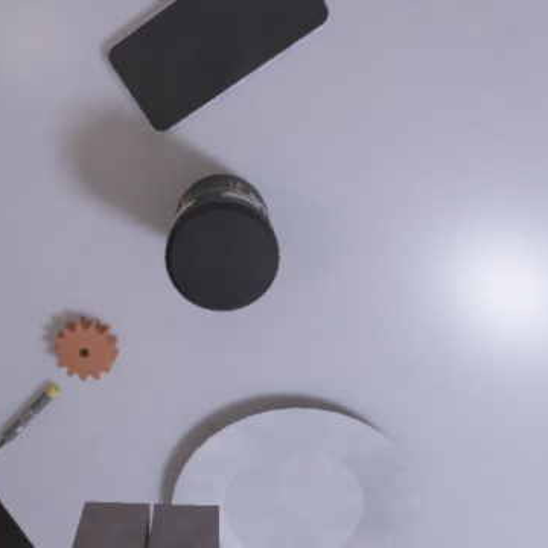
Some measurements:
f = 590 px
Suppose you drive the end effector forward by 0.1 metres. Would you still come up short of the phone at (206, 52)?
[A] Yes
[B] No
A
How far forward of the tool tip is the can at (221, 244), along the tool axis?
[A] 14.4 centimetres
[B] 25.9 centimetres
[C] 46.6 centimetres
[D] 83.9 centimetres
B
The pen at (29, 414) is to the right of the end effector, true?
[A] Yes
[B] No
B
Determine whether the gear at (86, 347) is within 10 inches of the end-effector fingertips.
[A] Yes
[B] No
B
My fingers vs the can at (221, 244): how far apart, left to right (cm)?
1.9 centimetres right.
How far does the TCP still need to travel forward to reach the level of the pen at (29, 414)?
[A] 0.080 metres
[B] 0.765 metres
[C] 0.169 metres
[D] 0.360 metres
D
